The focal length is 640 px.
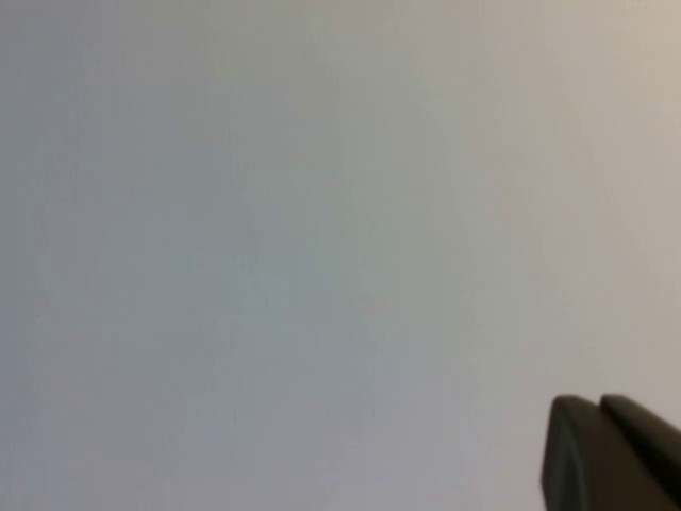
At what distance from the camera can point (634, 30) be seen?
39.4cm

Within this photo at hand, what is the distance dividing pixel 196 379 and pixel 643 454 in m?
0.323

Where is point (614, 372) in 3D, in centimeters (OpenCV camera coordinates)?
(16.8, 6.2, 39.7)

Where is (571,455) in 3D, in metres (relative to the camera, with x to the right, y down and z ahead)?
(0.036, 0.029, 0.101)

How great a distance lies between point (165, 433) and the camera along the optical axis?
15.28 inches

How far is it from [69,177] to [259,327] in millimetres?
144

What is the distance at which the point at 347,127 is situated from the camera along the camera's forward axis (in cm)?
39.1

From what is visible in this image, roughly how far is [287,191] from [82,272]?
132 millimetres

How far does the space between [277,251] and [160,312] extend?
0.259ft

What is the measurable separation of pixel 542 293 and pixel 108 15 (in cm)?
30.7

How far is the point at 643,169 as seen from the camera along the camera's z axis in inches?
15.49

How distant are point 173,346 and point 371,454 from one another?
0.136 metres

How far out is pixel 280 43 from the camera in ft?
1.277

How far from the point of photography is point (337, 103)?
1.282 feet

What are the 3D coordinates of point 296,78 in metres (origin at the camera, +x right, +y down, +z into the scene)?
(-0.025, -0.115, 0.390)

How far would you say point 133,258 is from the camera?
1.273 ft

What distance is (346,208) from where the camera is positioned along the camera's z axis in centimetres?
38.9

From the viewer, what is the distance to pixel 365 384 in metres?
0.390
